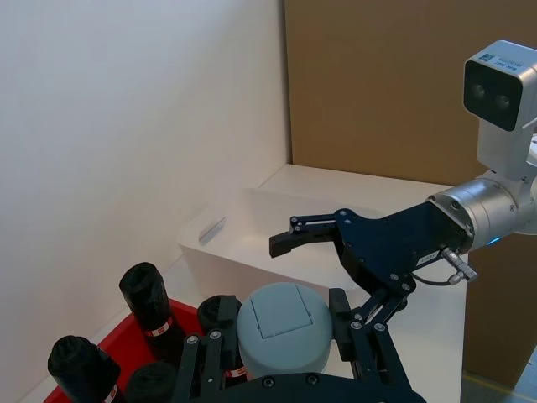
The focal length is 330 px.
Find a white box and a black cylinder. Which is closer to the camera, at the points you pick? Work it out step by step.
White box: at (224, 243), depth ≈ 63.6 cm
Black cylinder: at (85, 371), depth ≈ 29.7 cm
Comparison: 29.7 < 63.6
Closer to the camera: black cylinder
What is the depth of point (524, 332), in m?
0.909
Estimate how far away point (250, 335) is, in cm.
17.0
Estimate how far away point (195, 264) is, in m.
0.513
